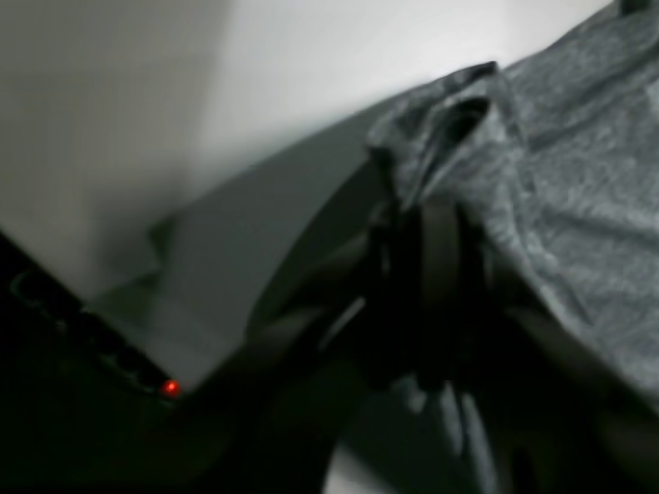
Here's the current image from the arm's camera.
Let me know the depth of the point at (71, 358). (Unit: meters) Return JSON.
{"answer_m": 0.140}
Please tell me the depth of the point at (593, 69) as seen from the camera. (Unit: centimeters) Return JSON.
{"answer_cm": 19.3}
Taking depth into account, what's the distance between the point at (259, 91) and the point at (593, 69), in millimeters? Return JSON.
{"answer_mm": 152}
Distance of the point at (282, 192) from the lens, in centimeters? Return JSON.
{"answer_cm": 16.1}
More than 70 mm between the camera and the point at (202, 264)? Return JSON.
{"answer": true}
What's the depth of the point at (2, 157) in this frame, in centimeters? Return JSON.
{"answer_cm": 13.7}
